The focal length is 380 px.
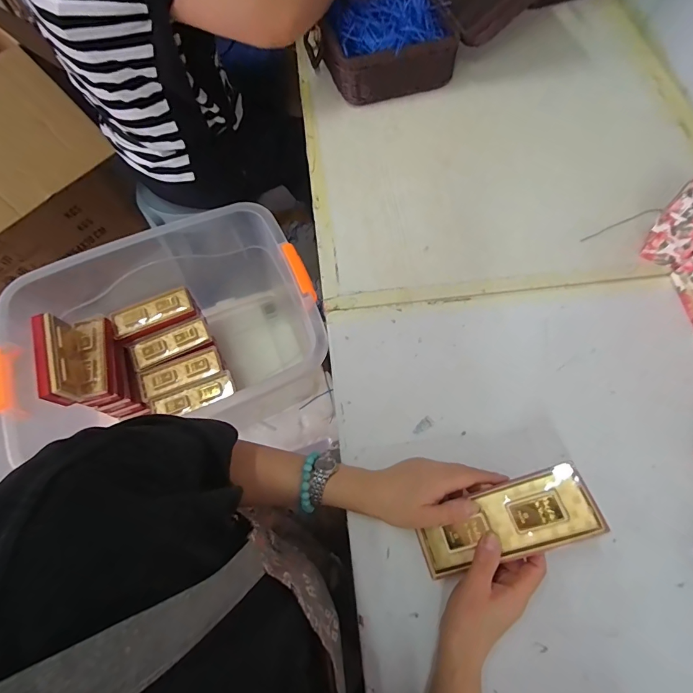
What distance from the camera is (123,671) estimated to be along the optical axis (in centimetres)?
16.1

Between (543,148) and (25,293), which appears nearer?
(543,148)

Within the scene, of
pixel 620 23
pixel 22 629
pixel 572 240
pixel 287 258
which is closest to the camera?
pixel 22 629

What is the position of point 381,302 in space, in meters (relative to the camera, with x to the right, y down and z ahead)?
(0.050, -0.062, 0.537)

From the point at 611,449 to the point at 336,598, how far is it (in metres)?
0.395

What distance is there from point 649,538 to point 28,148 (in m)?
1.323

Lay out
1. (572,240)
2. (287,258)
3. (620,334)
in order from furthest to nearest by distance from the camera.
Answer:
(287,258) > (572,240) > (620,334)

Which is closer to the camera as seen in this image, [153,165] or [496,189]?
[496,189]

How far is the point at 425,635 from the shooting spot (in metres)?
0.389

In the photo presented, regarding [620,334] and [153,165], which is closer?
[620,334]

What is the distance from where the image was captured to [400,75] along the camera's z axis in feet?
2.182

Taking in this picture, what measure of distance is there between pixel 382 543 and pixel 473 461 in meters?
0.141

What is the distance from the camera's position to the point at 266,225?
73.0cm

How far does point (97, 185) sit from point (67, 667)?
1.356 m

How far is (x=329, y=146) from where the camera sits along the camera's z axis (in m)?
0.657

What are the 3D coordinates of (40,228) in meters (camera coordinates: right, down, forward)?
(-0.918, -0.355, 1.131)

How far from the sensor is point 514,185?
2.004ft

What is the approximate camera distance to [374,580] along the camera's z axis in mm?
409

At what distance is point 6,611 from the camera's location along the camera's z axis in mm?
143

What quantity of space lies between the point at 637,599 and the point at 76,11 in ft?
3.518

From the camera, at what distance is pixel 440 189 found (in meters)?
0.616

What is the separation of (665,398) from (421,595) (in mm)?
389

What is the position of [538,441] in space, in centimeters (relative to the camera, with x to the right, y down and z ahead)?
(23.4, 11.6, 45.8)
